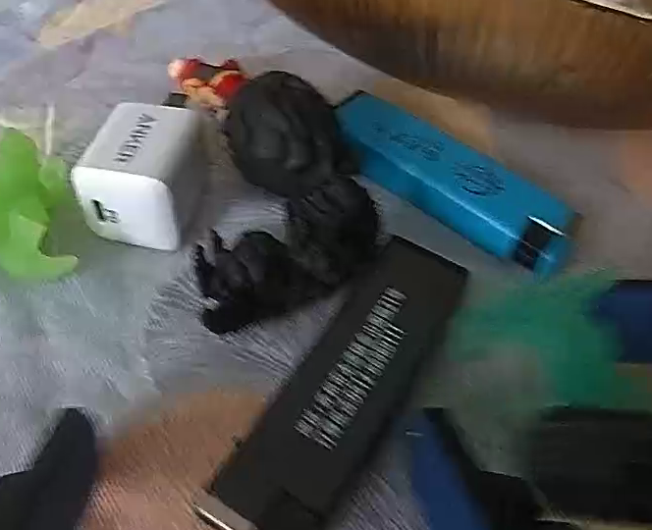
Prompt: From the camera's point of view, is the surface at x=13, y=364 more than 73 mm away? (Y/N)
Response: Y

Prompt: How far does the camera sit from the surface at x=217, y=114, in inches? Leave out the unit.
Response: 7.6

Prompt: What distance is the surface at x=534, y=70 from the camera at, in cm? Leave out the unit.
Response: 13.8

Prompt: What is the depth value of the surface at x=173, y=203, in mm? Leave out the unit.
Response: 145

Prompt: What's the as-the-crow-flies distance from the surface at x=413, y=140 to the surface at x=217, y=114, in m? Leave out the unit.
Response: 0.066

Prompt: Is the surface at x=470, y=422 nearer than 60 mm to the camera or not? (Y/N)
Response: N

